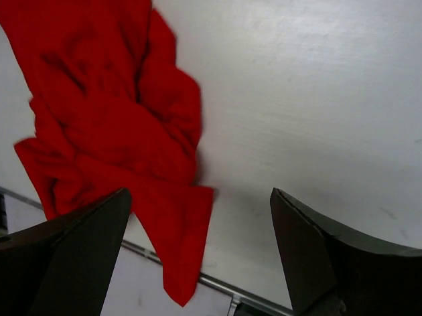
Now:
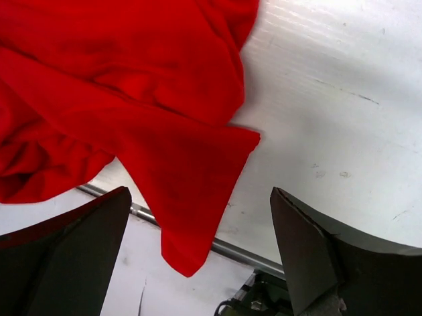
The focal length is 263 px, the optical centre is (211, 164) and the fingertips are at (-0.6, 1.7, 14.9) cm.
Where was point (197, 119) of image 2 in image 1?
[174, 182]
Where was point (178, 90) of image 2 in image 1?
[162, 167]
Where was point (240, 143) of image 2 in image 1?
[202, 196]
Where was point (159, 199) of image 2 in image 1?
[159, 238]
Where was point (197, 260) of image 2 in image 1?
[189, 288]
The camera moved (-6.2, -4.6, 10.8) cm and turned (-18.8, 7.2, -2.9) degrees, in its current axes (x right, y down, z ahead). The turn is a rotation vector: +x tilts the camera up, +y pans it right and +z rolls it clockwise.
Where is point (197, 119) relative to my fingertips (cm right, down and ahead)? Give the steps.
Same point in image 1: (174, 182)
Lens distortion: small
Without the rotation = (174, 182) rotated by (18.8, -7.2, 2.9) degrees = (139, 90)
Disparity in x = 139 − 197 = -58 px
Pixels from centre = 139 − 211 = -72 px
Depth = (focal length × move right − pixels from centre × move ahead) ÷ disparity = (263 × (-6.2) − (-72) × 10.8) ÷ (-58) = (-1630.6 − (-777.6)) ÷ (-58) = -853 ÷ (-58) = 14.7 cm
Right of the camera = (x − centre x) × depth ÷ focal length = (197 − 211) × 14.7 ÷ 263 = -0.8 cm
Down from the camera = (y − centre y) × depth ÷ focal length = (119 − 164) × 14.7 ÷ 263 = -2.5 cm
From the fingertips = (right, down, depth) − fingertips = (-0.8, -2.5, 14.7) − (-0.6, 1.7, 14.9) = (-0.2, -4.2, -0.2) cm
Between the fingers? no
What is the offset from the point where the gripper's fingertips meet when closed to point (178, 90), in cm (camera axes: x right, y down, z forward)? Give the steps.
Same point in image 1: (162, 167)
Lens distortion: small
Without the rotation = (162, 167) rotated by (18.8, -7.2, 2.9) degrees = (125, 73)
Disparity in x = 125 − 178 = -53 px
Pixels from centre = 125 − 211 = -86 px
Depth = (focal length × move right − pixels from centre × move ahead) ÷ disparity = (263 × (-6.2) − (-86) × 10.8) ÷ (-53) = (-1630.6 − (-928.8)) ÷ (-53) = -701.8 ÷ (-53) = 13.2 cm
Right of the camera = (x − centre x) × depth ÷ focal length = (178 − 211) × 13.2 ÷ 263 = -1.7 cm
Down from the camera = (y − centre y) × depth ÷ focal length = (90 − 164) × 13.2 ÷ 263 = -3.7 cm
From the fingertips = (right, down, depth) − fingertips = (-1.7, -3.7, 13.2) − (-0.6, 1.7, 14.9) = (-1.1, -5.4, -1.7) cm
Between the fingers? no
